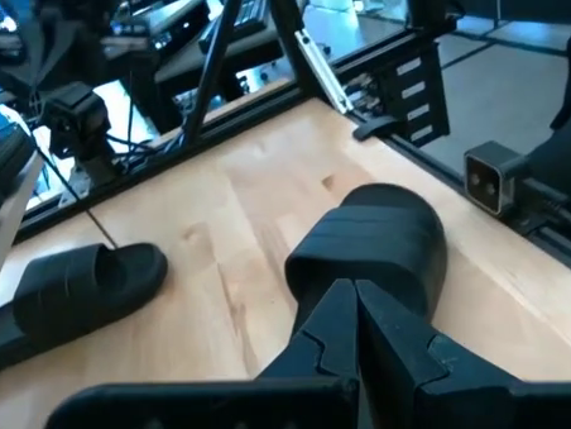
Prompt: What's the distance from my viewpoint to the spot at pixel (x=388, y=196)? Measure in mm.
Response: Maybe 337 millimeters.

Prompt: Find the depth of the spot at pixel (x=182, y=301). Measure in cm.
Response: Maybe 40.0 centimeters.

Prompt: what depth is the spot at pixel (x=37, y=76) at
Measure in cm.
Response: I'd say 41.1 centimeters.

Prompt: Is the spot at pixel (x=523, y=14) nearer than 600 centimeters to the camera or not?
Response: yes

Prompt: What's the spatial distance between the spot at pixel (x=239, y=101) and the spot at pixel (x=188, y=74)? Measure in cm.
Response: 26.7 centimeters

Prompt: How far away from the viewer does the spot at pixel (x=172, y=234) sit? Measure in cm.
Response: Somewhere near 50.9 centimeters.

